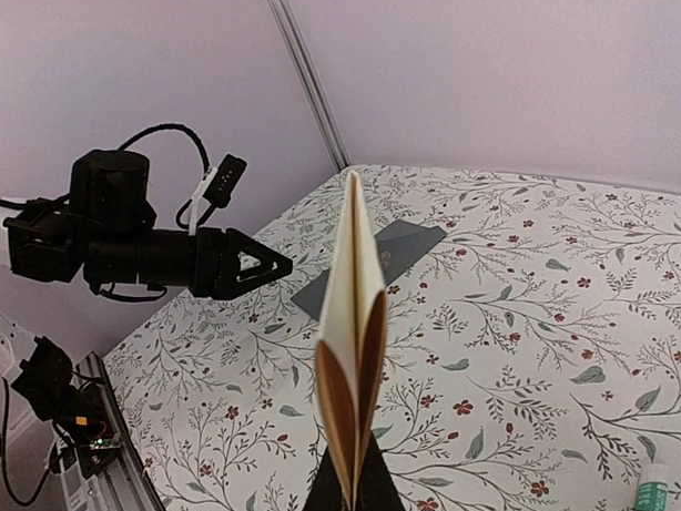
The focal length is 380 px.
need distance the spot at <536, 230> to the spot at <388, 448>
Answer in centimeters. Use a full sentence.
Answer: The spot at <536, 230> and the spot at <388, 448> sit about 34.3cm from each other.
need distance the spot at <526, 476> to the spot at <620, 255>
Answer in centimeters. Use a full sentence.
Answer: The spot at <526, 476> and the spot at <620, 255> sit about 28.9cm from each other.
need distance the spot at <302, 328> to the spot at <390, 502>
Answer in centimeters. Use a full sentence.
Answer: The spot at <302, 328> and the spot at <390, 502> sit about 42.7cm from each other.
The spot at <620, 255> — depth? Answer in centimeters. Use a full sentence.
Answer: The camera sees the spot at <620, 255> at a depth of 36.7cm.
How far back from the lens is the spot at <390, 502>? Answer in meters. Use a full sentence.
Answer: The spot at <390, 502> has a depth from the camera of 0.061m.
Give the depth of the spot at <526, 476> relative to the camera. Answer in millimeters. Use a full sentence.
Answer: The spot at <526, 476> lies at roughly 236mm from the camera.
